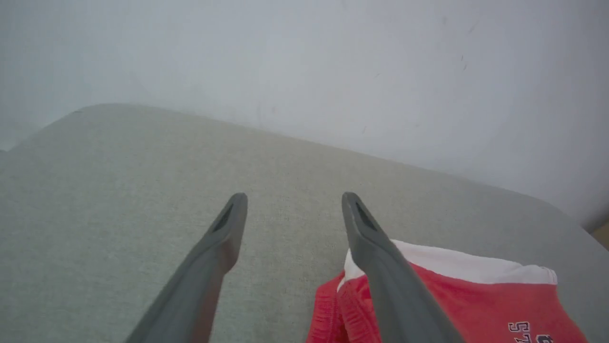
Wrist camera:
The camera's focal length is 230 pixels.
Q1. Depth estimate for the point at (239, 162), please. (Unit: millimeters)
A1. Approximately 321 mm.

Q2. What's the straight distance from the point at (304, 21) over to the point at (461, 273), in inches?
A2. Approximately 18.3 in.

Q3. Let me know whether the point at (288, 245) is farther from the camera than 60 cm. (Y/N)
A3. N.

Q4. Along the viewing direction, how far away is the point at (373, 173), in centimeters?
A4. Approximately 37.9 cm.

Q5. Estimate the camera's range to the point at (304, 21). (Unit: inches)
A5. Approximately 17.4 in.

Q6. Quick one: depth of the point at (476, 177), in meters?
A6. Approximately 0.691 m.

